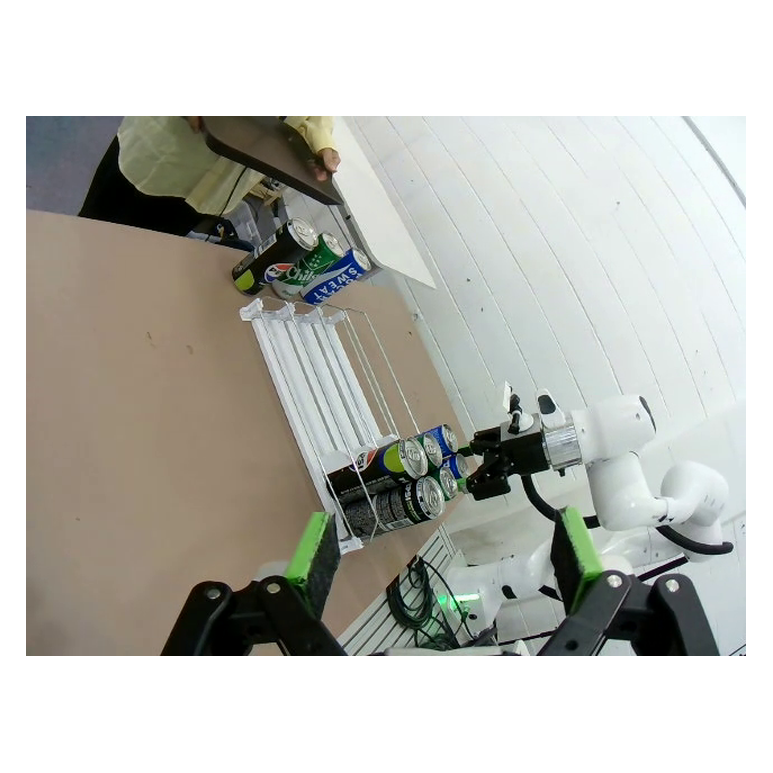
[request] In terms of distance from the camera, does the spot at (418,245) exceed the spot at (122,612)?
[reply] yes
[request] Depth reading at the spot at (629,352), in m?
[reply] 1.64
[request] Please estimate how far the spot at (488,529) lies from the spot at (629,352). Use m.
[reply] 1.14
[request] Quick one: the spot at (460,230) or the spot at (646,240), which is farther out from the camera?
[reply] spot at (460,230)
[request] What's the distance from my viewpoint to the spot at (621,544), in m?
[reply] 0.77
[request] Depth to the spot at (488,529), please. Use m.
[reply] 2.04
